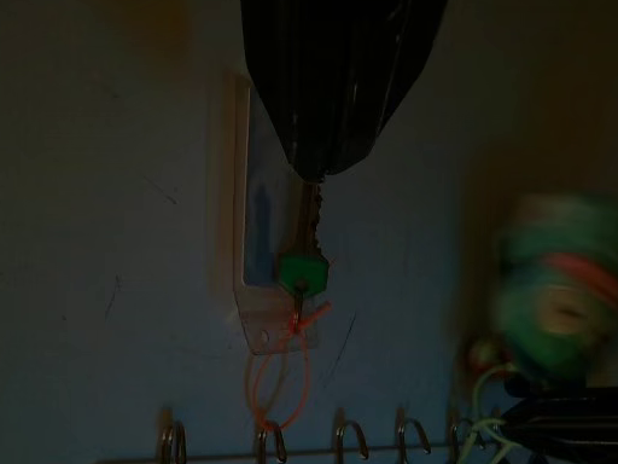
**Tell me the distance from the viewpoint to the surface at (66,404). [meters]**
~0.143 meters

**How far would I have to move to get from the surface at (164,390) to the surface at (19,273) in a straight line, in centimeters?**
~6.1 centimeters

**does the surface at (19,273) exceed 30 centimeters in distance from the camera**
nope

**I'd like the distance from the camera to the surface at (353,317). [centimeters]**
~21.9 centimeters

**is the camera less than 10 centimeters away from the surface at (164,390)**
nope

